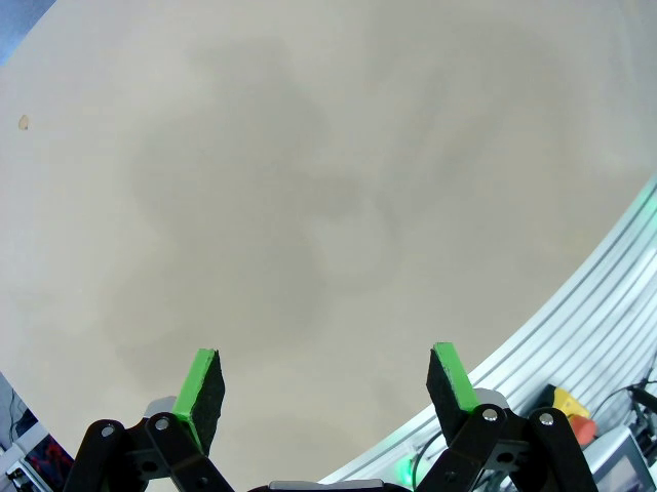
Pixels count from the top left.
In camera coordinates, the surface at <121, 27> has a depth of 274 mm.
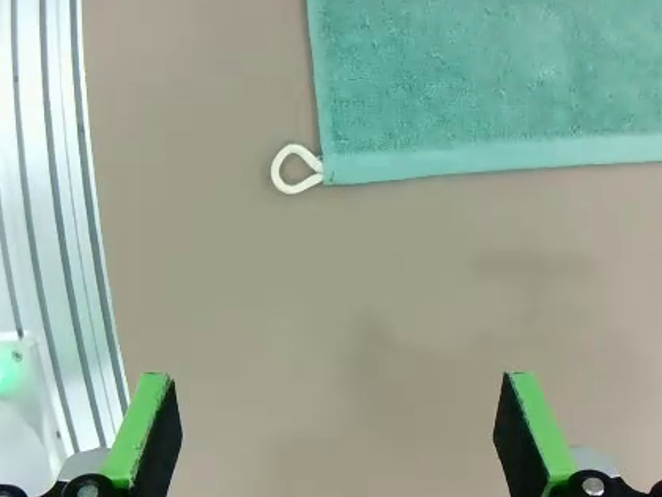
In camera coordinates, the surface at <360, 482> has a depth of 370 mm.
